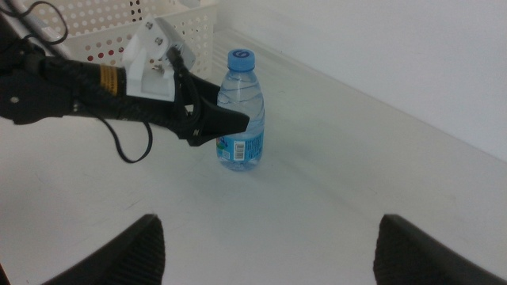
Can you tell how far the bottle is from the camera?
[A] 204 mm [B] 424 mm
[B]

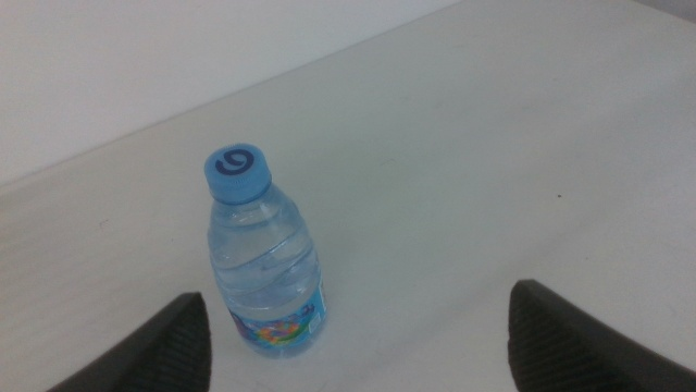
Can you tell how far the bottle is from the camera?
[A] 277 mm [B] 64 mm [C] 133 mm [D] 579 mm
[A]

